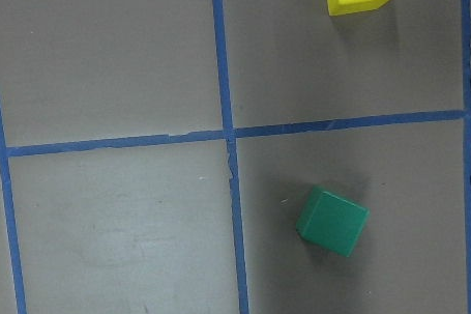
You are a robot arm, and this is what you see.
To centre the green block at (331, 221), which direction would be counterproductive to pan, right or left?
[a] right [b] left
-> b
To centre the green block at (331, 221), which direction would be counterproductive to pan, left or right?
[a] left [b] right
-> a
